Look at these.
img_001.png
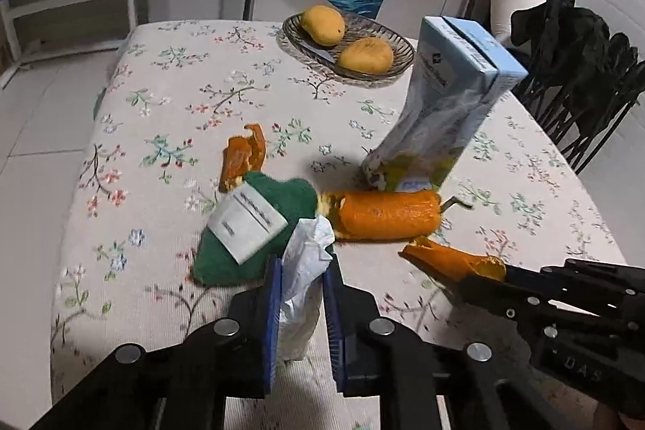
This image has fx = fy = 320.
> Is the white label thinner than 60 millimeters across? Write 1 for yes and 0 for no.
1
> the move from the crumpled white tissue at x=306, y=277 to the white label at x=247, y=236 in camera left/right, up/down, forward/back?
27 millimeters to the left, 9 millimeters up, 36 millimeters forward
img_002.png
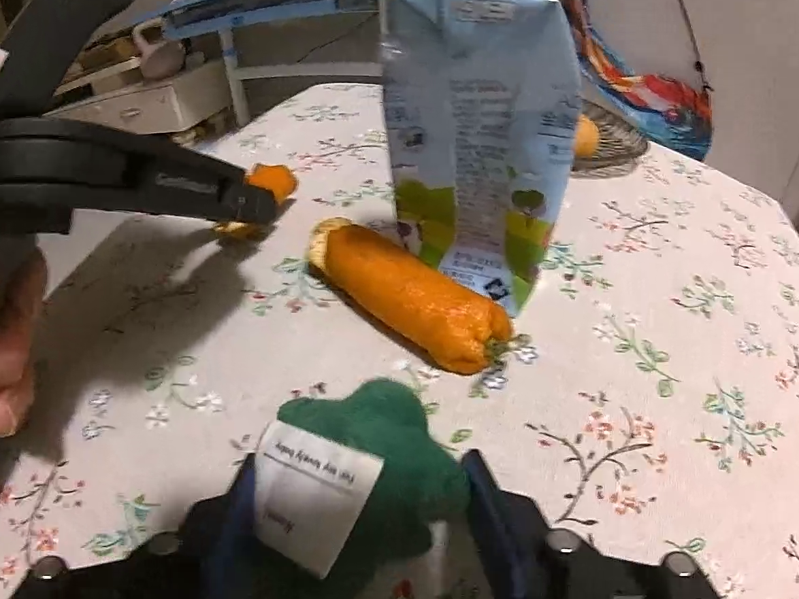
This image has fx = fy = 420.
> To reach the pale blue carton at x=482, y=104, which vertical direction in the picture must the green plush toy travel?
Up
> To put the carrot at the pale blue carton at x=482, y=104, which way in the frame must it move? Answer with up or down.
Up
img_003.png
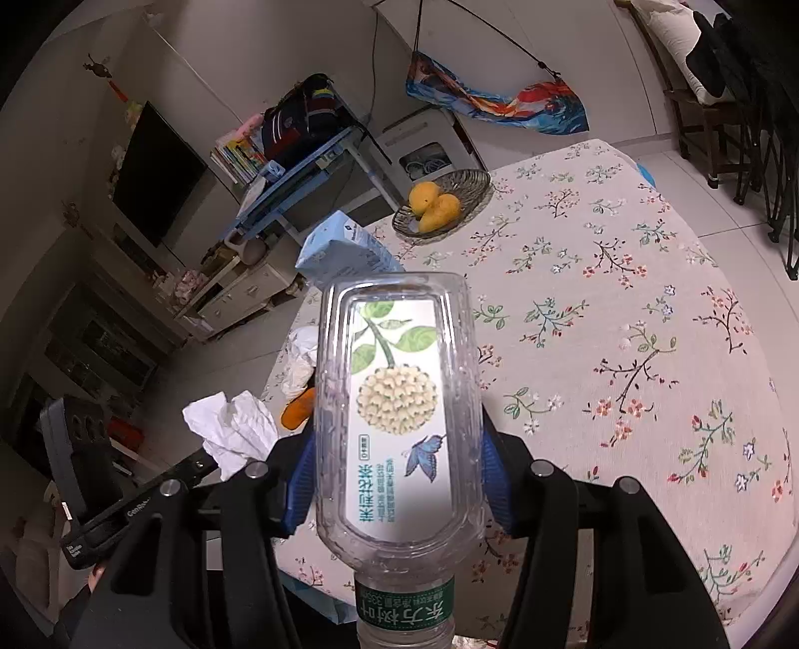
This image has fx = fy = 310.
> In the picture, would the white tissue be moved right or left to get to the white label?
Right
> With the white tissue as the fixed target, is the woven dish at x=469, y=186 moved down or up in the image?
Down
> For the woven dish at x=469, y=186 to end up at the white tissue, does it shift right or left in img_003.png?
Left
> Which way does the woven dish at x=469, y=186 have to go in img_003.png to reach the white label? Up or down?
Down
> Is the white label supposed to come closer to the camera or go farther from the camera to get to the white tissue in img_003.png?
Farther
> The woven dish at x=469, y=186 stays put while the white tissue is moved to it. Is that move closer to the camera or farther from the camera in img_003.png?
Farther
